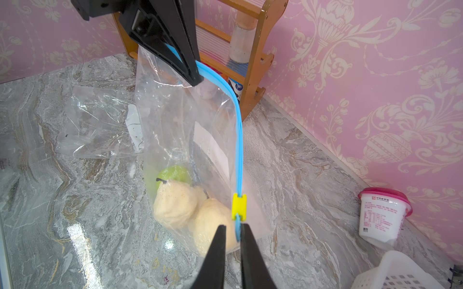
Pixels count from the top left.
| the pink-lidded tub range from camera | 37 cm |
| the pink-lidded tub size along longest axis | 13 cm |
